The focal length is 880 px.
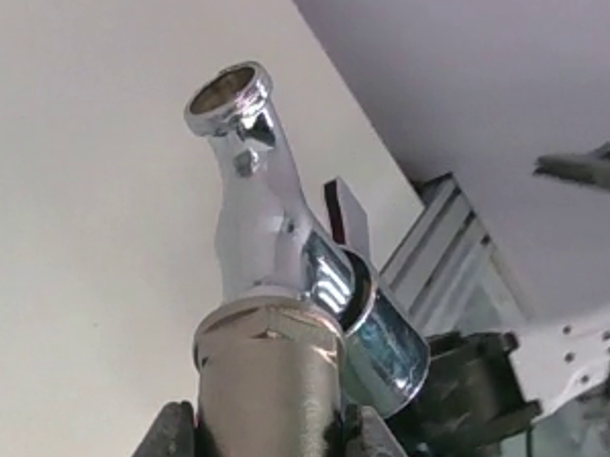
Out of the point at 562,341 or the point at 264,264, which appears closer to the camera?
the point at 264,264

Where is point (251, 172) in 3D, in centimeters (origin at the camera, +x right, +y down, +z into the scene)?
(-1.0, -1.0, 16.5)

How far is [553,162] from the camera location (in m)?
0.215

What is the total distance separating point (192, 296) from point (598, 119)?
1.376ft

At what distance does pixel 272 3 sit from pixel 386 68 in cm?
14.3

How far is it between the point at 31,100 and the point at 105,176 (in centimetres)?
6.5

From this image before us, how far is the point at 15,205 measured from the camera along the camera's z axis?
52.3cm

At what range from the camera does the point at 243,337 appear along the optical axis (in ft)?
0.449

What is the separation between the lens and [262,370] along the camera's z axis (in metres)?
0.133

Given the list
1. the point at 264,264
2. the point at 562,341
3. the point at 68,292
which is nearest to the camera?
the point at 264,264

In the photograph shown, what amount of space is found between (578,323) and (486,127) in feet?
1.055

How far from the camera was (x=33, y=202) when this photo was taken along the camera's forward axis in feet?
1.748

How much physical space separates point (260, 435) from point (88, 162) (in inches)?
18.58

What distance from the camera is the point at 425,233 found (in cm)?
83.3

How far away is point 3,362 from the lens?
48.2 cm

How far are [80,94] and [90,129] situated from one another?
2.5 cm

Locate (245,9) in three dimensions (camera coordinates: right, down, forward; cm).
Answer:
(-5.0, -18.0, 74.9)

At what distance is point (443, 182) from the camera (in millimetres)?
888

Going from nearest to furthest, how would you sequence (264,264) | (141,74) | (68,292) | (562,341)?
(264,264), (68,292), (562,341), (141,74)

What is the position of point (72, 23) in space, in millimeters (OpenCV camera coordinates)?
(-157, -137, 603)

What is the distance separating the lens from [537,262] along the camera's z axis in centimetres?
90.5
